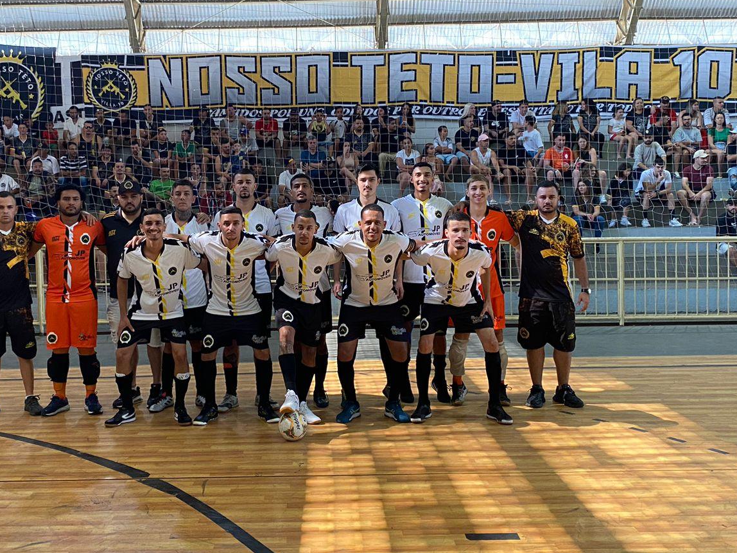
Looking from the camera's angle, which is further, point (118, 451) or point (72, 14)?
point (72, 14)

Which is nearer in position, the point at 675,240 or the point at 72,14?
the point at 675,240

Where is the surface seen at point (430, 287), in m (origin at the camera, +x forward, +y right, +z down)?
(6.50, 0.53, 0.09)

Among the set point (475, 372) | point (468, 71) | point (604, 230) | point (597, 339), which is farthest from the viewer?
point (468, 71)

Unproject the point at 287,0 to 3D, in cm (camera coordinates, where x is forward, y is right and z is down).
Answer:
(1895, -210, -721)

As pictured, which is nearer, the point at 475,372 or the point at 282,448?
the point at 282,448

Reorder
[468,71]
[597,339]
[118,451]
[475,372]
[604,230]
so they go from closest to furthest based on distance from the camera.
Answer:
[118,451] → [475,372] → [597,339] → [604,230] → [468,71]

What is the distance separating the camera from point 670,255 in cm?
1137

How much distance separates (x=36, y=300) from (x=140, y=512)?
7.44 m

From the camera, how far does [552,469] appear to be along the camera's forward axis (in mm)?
5122

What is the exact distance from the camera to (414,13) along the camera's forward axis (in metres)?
19.5

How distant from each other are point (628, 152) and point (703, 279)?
6138mm

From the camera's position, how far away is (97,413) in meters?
6.46

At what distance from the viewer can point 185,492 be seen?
4.63 m

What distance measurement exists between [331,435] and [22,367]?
2914 millimetres

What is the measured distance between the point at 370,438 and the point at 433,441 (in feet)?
1.58

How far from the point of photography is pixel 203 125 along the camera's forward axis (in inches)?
639

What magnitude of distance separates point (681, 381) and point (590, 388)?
37.9 inches

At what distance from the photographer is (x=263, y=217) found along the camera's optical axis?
7.03 meters

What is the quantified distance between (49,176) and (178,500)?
40.2 feet

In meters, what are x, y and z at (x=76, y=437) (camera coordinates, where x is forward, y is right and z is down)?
(5.81, -2.31, 1.27)

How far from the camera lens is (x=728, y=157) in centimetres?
1649

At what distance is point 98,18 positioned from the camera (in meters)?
18.9
